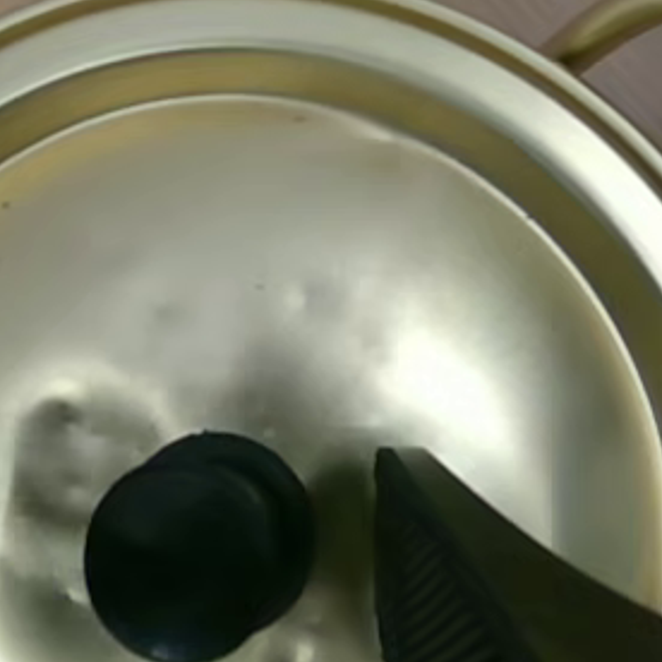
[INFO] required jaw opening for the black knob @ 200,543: 3 centimetres.
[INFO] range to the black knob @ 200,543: 11 centimetres.
